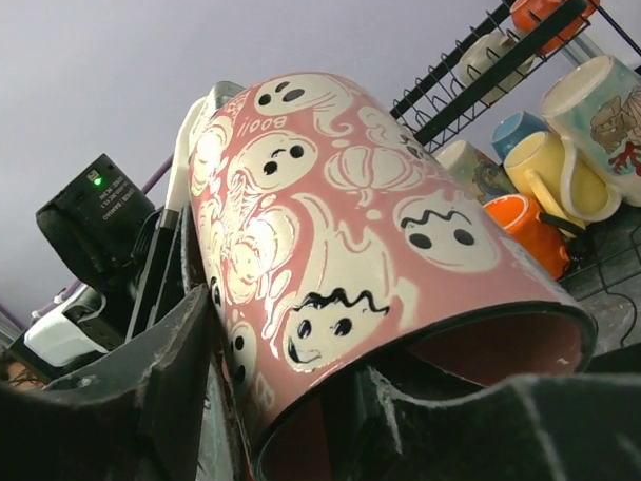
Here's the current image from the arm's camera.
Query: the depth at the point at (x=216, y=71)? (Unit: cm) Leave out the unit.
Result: 73.8
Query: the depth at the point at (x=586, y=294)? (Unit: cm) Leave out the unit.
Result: 49.9
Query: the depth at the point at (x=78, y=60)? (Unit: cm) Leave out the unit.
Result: 69.9
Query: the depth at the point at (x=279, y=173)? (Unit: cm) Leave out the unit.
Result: 12.3
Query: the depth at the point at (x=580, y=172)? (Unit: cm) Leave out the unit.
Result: 50.7
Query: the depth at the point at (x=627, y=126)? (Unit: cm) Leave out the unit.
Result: 45.8
